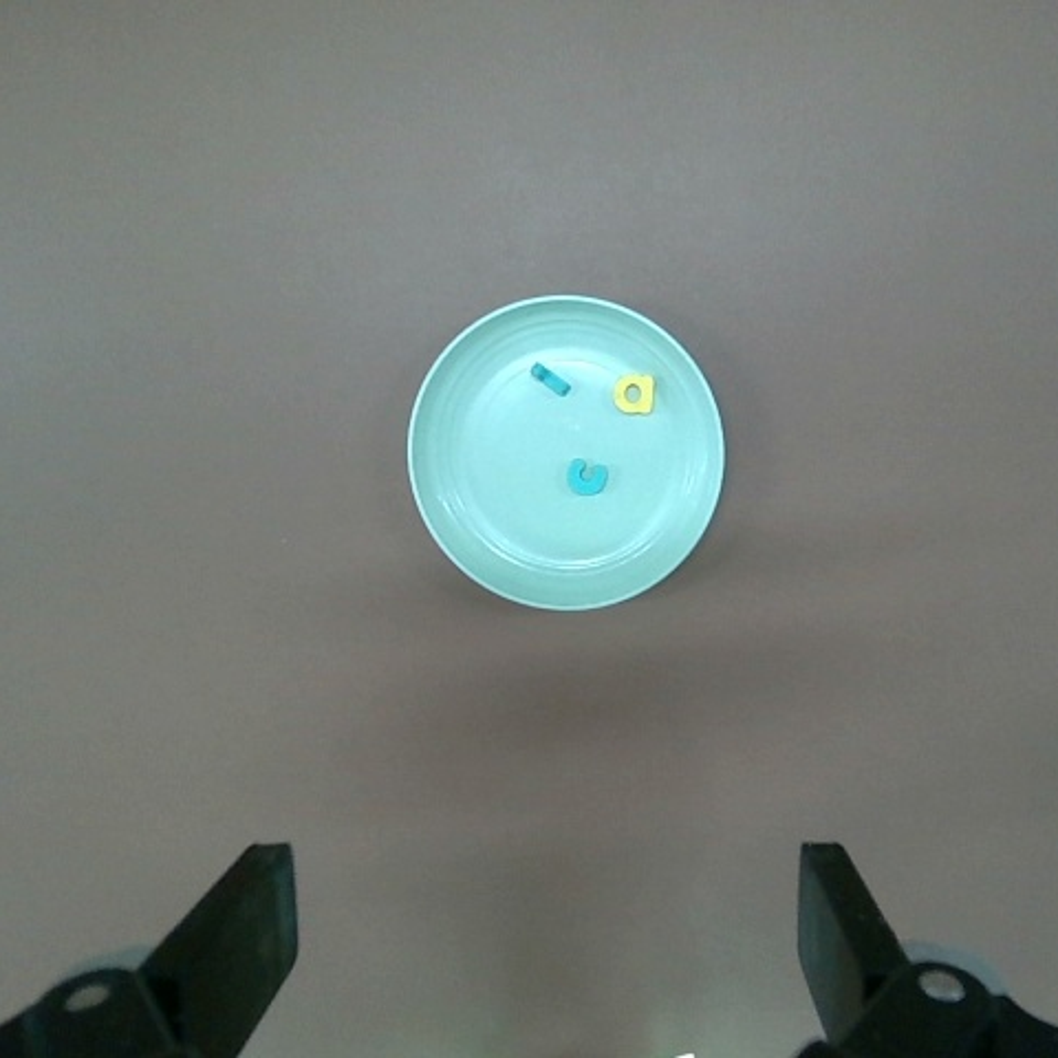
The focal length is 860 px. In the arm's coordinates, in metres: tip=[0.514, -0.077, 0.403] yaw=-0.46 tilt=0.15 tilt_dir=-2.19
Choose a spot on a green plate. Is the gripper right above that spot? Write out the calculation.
Green plate: at (516, 402)
Where the gripper would land: (602, 491)
Offset right in the image: about -0.053 m
Offset up in the image: about 0.057 m
Image right, in the arm's axes = (cos(yaw), sin(yaw)) = (cos(-0.46), sin(-0.46)) = (0.896, -0.444)
Image up, in the arm's axes = (-sin(yaw), cos(yaw)) = (0.444, 0.896)
Move = offset right * image right + offset up * image up = -0.053 * (0.896, -0.444) + 0.057 * (0.444, 0.896) = (-0.022, 0.075) m
Target = tip + move = (0.514, -0.077) + (-0.022, 0.075) = (0.492, -0.002) m
Length of the move = sqrt((-0.022)^2 + 0.075^2) = 0.078 m
Lined up (within 0.02 m)? 0.078 >= 0.02, so no
